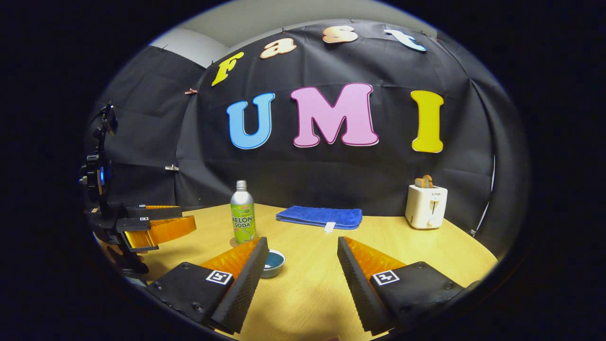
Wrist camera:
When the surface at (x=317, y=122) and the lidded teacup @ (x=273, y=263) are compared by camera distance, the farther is the surface at (x=317, y=122).
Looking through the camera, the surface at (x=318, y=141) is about 664 mm away.
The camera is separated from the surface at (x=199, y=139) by 991 mm.
